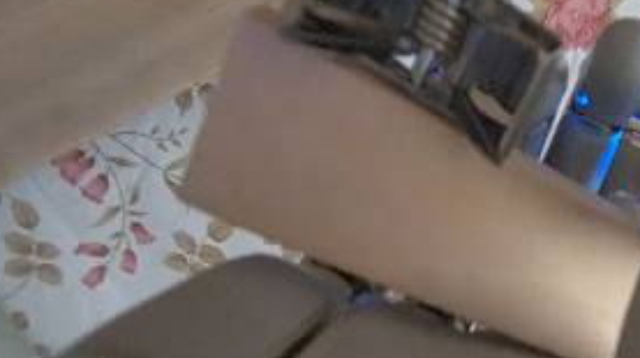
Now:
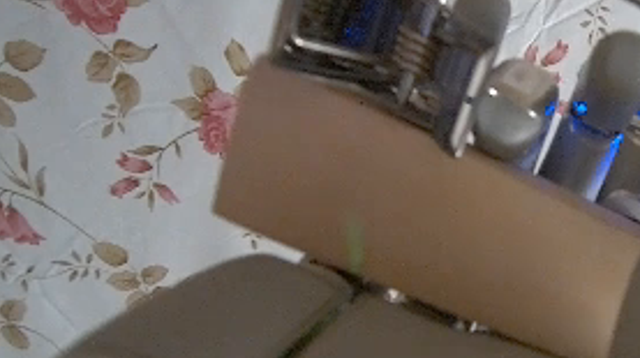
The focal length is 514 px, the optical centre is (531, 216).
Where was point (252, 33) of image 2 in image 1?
hidden
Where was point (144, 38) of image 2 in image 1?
hidden
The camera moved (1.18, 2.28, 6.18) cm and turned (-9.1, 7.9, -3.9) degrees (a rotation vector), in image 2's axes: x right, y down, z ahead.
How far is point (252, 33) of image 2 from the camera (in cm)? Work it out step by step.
Same point in image 1: hidden, so can't triangulate
Depth by eye ~ 38.0 cm
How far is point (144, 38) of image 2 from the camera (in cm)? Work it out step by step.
Same point in image 1: hidden, so can't triangulate
Depth by eye ~ 36.8 cm
